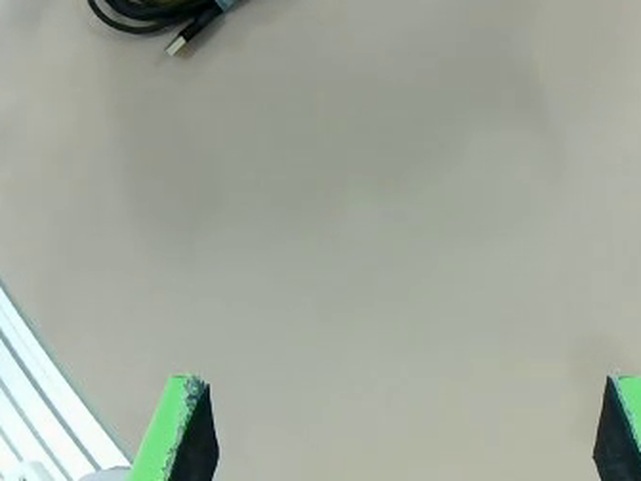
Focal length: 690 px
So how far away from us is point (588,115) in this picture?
Approximately 0.348 meters.
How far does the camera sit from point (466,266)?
The depth is 0.351 meters.
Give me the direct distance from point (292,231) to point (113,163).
The distance is about 0.122 meters.
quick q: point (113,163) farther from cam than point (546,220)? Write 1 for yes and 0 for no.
1
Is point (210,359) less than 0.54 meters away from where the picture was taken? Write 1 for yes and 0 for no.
1
